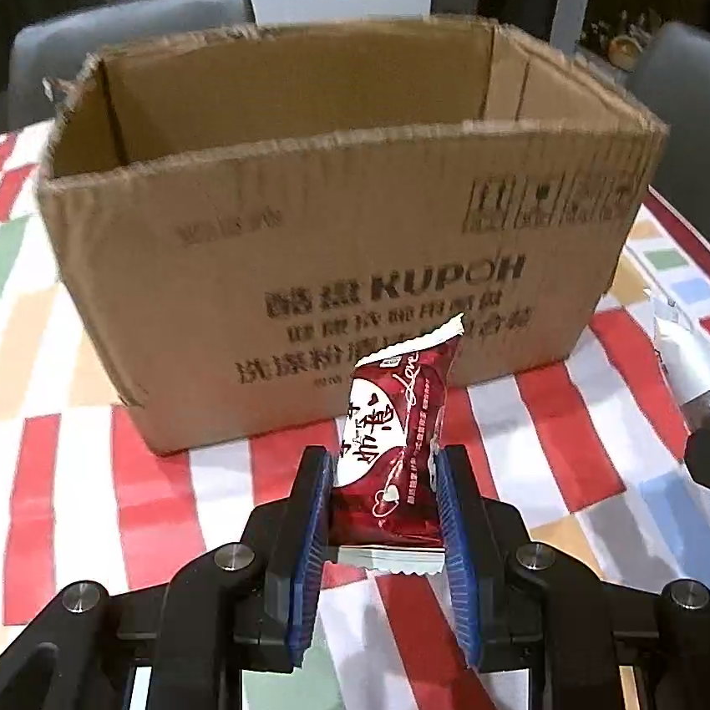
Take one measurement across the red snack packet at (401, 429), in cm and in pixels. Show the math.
True size ≈ 2.2 cm
Edges: (346, 424), (439, 434)
Apparent size = sqrt((439 - 346)^2 + (434 - 424)^2) = 94 px
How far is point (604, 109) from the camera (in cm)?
20.4
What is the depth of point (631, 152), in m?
0.169
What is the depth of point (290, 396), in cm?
21.8
